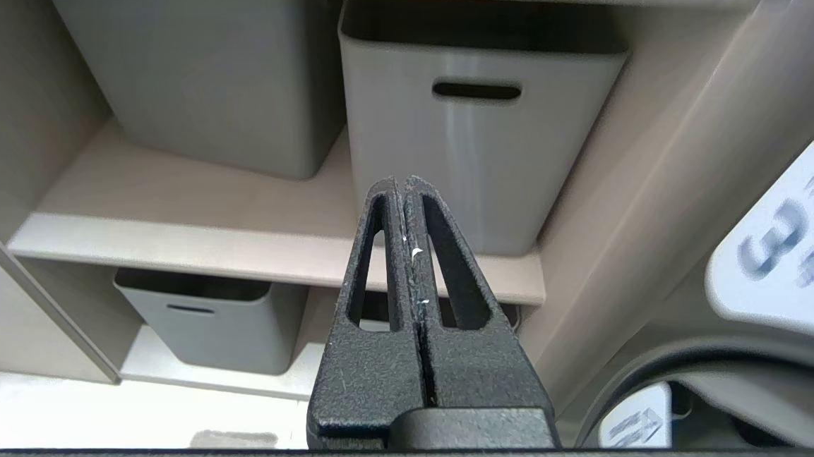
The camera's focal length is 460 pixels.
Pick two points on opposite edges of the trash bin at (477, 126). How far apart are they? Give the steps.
Real span ≈ 23.3 cm
Edge pixels: (348, 119), (587, 132)
Span in pixels = √((587 - 348)² + (132 - 119)²) = 239 px
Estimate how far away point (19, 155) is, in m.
0.64
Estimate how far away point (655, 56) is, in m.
0.35
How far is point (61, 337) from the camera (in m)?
0.78
